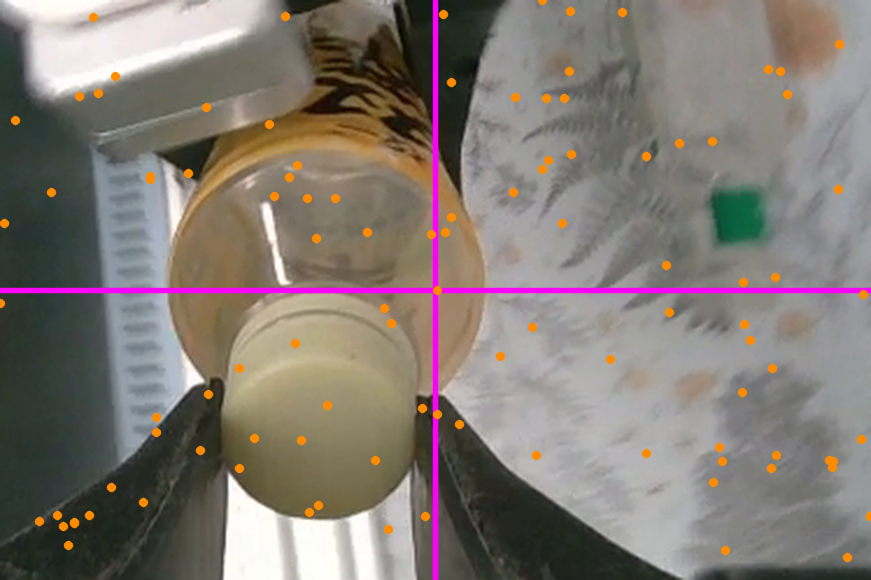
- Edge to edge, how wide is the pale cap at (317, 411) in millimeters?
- about 28 mm
